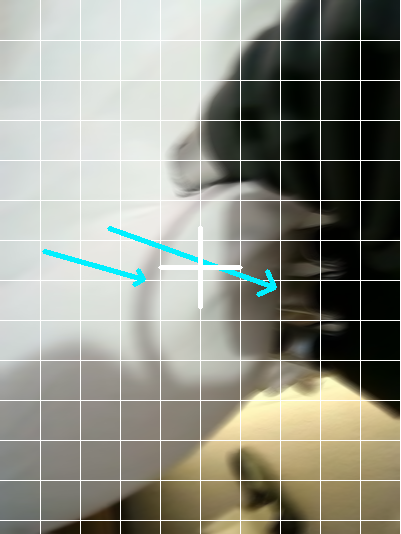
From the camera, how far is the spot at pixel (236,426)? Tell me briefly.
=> Roughly 59.6 centimeters from the viewpoint.
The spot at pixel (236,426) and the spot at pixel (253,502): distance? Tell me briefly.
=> Looks like 14.1 centimeters.
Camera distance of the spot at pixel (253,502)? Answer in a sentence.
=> The depth is 53.7 centimeters.
